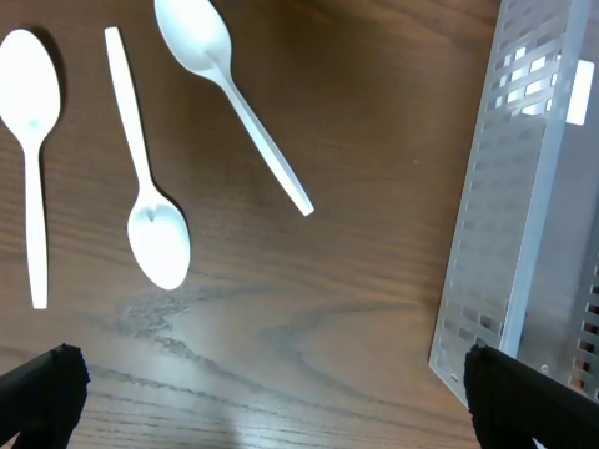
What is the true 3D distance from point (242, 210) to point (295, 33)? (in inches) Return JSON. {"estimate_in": 4.8}
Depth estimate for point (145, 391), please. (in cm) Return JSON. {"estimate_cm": 26.2}
